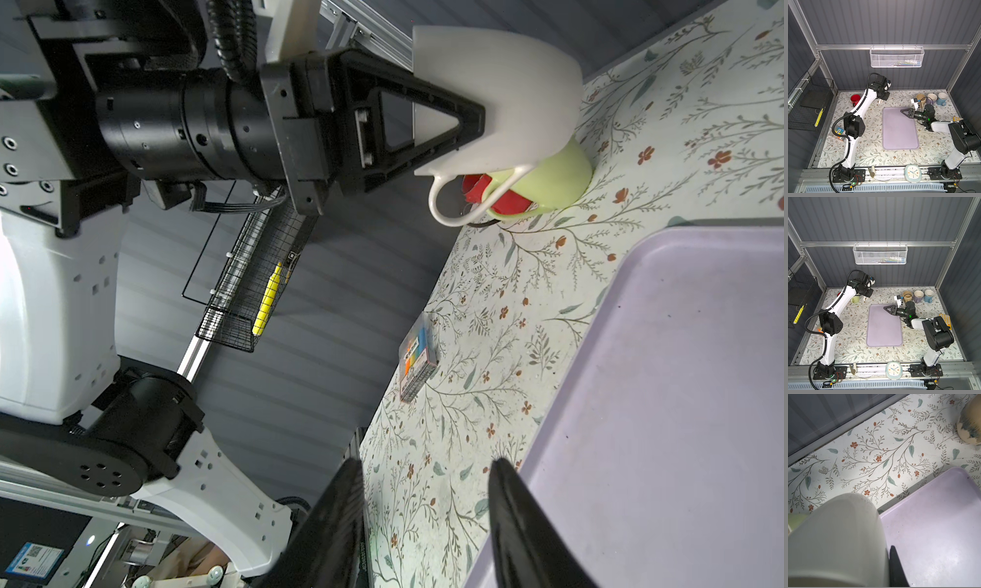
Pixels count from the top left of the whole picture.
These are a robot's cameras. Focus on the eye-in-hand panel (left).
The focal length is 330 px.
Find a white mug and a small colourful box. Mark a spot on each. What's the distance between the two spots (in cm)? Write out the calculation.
White mug: pixel (497, 102), depth ≈ 18.9 cm
Small colourful box: pixel (417, 356), depth ≈ 57.1 cm
Gap in the image plane ≈ 22.0 cm
Depth gap = 57.1 - 18.9 = 38.2 cm
Straight-line distance = √(gap in the image plane² + depth gap²) = √(22.0² + 38.2²) = 44.1 cm
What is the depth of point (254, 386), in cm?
71.0
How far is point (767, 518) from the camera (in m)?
0.151
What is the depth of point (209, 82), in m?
0.170
